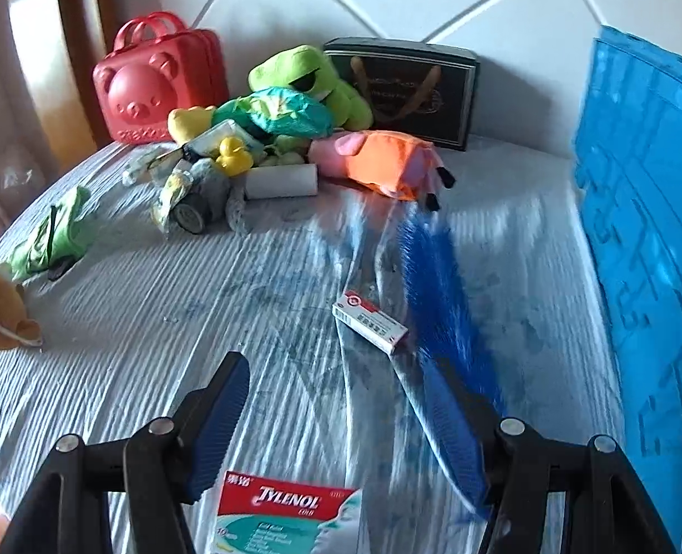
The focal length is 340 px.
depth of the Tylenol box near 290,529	7.6 inches
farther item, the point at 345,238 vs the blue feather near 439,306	the point at 345,238
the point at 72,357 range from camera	11.8 inches
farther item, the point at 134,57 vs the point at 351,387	the point at 134,57
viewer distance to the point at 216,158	17.5 inches
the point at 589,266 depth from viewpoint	14.8 inches
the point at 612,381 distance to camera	10.6 inches
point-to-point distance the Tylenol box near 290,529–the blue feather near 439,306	9.1 inches
